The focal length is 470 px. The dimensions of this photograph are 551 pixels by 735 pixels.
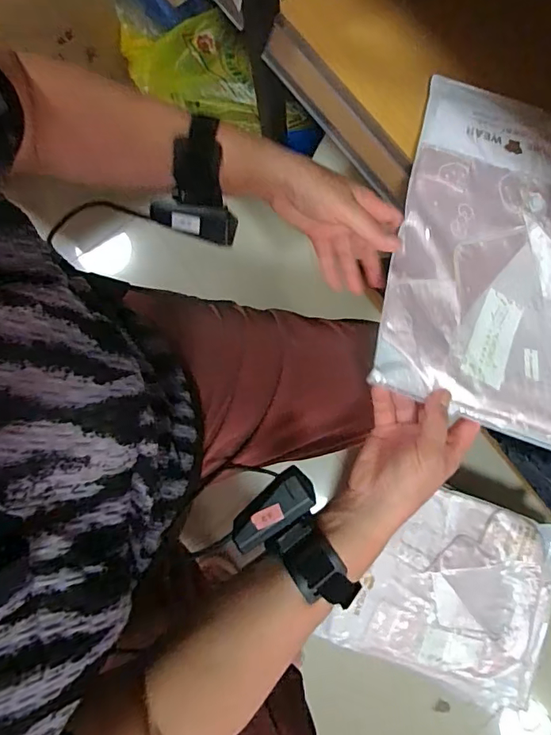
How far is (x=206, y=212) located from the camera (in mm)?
406

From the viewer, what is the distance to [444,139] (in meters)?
0.44

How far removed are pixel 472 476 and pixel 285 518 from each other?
71.1cm

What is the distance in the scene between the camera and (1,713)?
225 millimetres

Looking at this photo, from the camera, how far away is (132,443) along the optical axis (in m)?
0.29

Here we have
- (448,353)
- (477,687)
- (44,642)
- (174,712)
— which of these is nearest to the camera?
(44,642)

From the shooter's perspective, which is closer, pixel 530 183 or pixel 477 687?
pixel 530 183

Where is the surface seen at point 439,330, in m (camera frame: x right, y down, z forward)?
(0.147, -0.034, 0.400)

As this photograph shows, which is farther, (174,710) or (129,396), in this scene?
(174,710)

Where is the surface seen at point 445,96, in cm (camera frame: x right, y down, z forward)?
(17.8, -28.5, 45.1)

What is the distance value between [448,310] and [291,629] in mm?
283

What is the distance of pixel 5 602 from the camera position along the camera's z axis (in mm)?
223

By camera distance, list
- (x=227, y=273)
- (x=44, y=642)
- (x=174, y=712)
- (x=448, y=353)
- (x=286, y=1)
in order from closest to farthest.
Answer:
(x=44, y=642)
(x=174, y=712)
(x=448, y=353)
(x=286, y=1)
(x=227, y=273)

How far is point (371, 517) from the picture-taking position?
0.35 metres

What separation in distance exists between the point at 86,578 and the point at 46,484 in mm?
54

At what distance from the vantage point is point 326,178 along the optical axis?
37.4cm

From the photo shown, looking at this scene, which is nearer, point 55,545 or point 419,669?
point 55,545

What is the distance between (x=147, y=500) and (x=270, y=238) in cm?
70.7

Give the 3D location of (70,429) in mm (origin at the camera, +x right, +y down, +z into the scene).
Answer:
(-99, 29, 250)

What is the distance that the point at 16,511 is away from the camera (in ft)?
0.77

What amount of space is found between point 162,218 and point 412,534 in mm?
620

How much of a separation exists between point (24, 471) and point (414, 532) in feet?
2.18

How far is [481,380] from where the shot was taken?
0.39m
